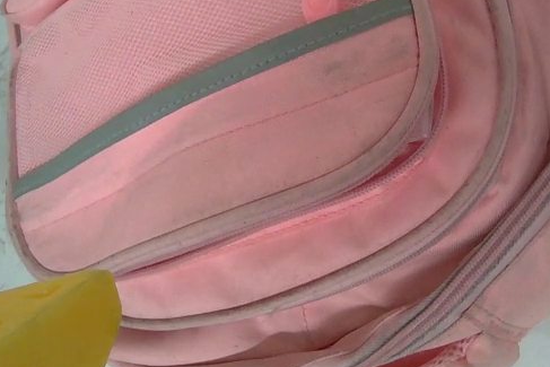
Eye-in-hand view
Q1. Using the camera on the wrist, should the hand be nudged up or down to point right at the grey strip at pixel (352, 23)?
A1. The answer is up.

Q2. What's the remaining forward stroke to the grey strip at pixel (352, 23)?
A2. I'd say 89 mm.

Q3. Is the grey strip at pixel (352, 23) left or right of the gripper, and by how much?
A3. 5 mm to the right, approximately.

